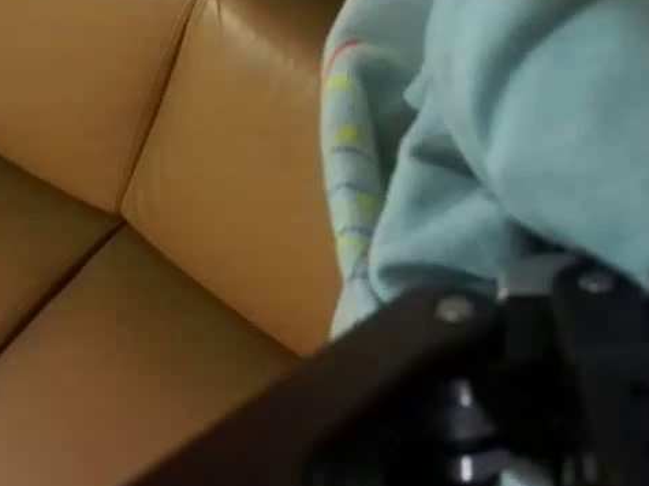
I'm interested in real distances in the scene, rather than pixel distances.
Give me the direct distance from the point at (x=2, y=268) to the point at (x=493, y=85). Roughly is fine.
about 1.4 m
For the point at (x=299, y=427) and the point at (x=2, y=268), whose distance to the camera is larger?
the point at (x=2, y=268)
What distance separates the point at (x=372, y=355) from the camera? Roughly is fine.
about 0.1 m
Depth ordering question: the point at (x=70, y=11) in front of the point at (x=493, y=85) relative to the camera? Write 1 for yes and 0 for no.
0
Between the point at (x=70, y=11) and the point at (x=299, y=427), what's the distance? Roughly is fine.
about 1.3 m
